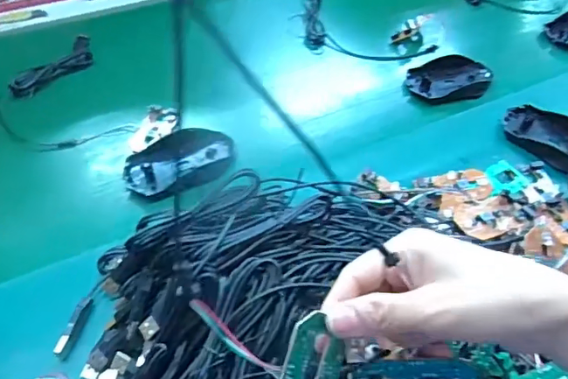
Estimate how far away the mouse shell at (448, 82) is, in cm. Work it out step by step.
Opposite edges: (403, 86), (491, 71)
Real span ≈ 11.3 cm
Span in the image = √((491 - 403)² + (86 - 71)²) = 89 px
Focal length ≈ 500 px
Distance from the camera = focal length × real span / span in the image = 500 × 11.3 / 89 = 63.5 cm
